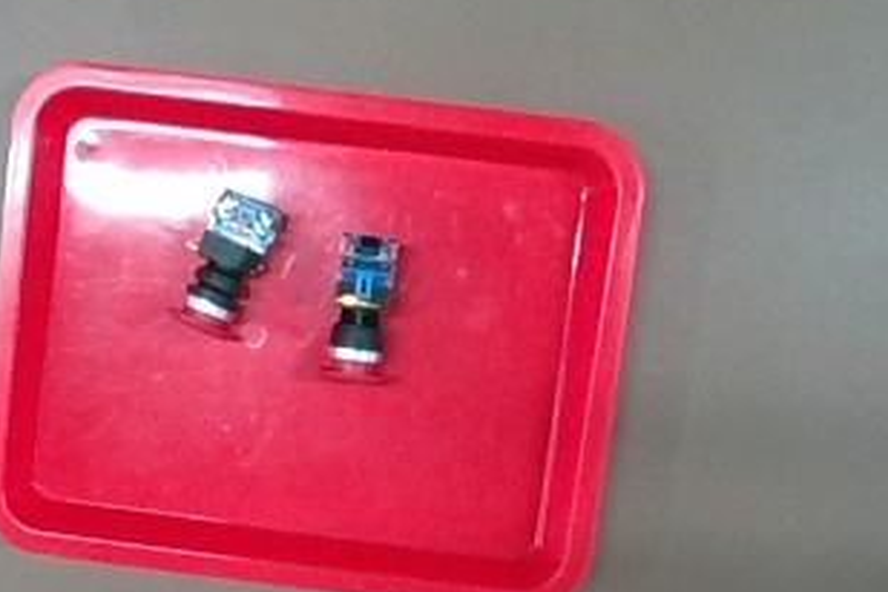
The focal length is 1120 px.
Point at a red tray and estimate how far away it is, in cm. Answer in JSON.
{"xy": [145, 444], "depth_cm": 62.7}
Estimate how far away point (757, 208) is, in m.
0.605
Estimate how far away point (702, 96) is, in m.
0.600
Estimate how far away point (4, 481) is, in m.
0.608
